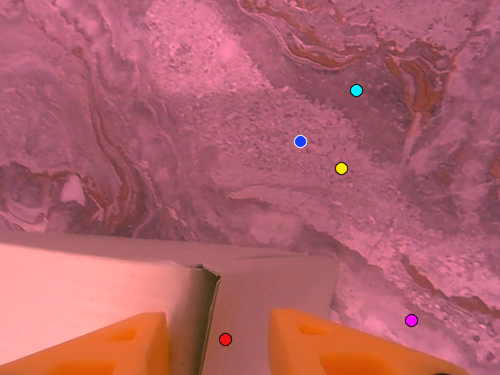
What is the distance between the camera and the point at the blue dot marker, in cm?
19.3 centimeters or so.
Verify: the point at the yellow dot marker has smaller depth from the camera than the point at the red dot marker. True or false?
False
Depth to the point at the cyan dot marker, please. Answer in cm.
I'd estimate 18.5 centimeters.
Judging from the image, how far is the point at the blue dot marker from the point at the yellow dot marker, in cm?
About 2.3 centimeters, straight-line.
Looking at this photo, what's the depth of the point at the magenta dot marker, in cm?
16.8 centimeters, roughly.
